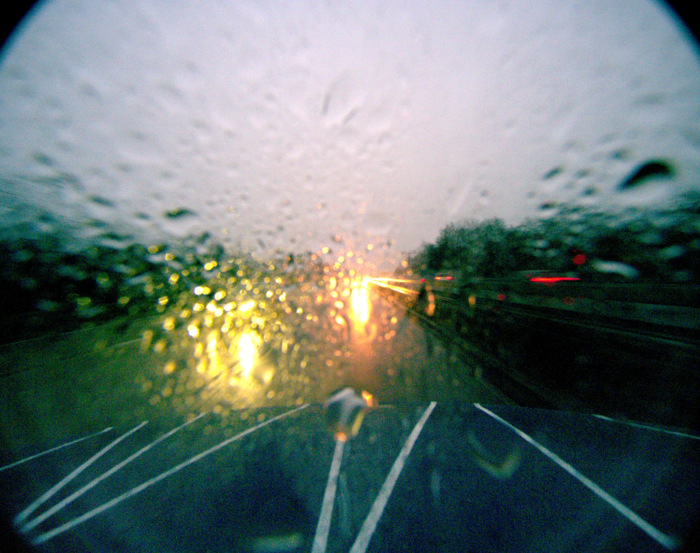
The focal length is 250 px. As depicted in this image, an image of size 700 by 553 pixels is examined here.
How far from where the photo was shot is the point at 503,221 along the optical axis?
4822 cm

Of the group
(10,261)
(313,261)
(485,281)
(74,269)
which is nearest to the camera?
(10,261)

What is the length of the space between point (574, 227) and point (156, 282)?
162ft

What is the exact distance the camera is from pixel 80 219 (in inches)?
462

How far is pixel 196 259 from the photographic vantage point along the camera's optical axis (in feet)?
80.9

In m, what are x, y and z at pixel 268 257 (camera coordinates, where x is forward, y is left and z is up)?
(43.11, 14.49, 3.75)

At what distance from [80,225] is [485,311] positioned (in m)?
17.6

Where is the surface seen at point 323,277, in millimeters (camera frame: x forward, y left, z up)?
(79747, 9090, 693)

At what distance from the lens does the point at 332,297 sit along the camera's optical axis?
2023cm

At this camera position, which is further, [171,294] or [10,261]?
[171,294]

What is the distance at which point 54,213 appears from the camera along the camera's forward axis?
34.3 feet

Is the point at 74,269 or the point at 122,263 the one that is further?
the point at 122,263

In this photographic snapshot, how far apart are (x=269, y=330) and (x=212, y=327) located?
2062 mm

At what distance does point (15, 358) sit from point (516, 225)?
59.7 m

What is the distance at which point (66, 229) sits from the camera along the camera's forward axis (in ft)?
35.5

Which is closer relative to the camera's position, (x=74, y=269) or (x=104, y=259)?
(x=74, y=269)

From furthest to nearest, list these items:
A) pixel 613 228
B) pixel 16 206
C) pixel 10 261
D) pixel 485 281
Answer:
1. pixel 485 281
2. pixel 613 228
3. pixel 16 206
4. pixel 10 261

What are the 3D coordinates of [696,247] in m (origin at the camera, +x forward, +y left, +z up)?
(34.30, -48.09, 4.46)

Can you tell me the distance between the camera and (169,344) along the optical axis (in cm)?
670

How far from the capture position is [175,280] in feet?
56.1

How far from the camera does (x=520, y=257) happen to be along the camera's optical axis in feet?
132

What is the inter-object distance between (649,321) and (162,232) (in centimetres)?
2579

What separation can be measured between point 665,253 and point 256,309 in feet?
145
